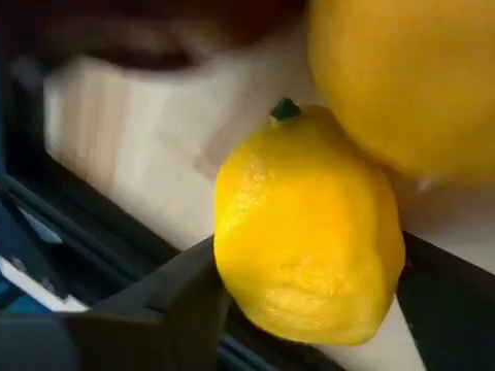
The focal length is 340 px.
* **the lemon located at [308, 243] grasp width:** 4.1 centimetres
* **depth at the lemon located at [308, 243]:** 6.6 centimetres
